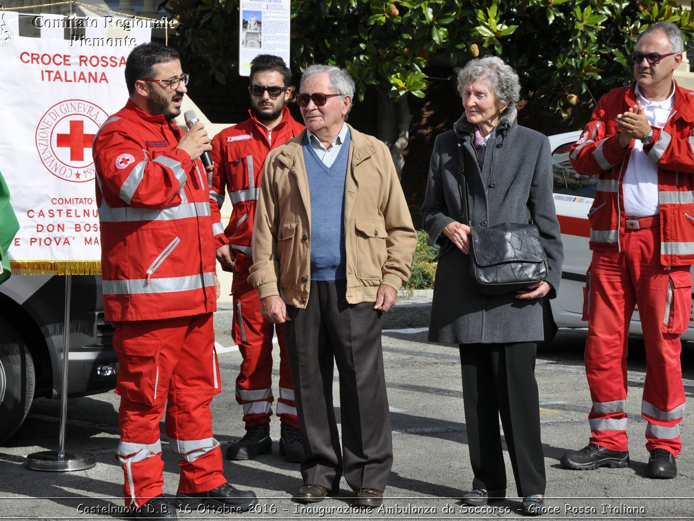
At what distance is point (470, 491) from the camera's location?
9.27 m

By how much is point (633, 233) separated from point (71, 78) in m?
3.16

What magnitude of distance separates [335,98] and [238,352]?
8.17 metres

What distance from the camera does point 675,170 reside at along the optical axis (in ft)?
33.2

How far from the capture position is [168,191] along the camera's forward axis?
8.33 metres

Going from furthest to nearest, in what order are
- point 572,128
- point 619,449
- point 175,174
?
point 572,128 → point 619,449 → point 175,174

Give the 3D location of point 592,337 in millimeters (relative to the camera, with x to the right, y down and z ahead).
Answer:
(1376, 430, 10576)

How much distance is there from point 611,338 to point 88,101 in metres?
3.15

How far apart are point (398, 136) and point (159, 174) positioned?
1618cm

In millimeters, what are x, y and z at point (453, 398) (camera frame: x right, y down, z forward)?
(770, 1000, 13689)

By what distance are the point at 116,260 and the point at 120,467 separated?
2072 millimetres

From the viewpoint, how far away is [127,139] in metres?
8.48

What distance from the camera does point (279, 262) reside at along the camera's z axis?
30.4 ft

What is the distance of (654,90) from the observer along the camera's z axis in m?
10.4

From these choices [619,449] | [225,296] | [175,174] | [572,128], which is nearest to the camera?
[175,174]

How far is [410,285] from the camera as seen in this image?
2172 cm

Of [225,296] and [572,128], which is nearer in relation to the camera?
[225,296]

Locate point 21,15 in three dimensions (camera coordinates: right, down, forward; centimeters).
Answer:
(-181, -136, 1052)

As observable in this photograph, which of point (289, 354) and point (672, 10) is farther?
point (672, 10)

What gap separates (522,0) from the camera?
20573 mm

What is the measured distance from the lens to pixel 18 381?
10.6m

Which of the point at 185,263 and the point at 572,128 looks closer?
the point at 185,263

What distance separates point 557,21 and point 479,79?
1328 cm
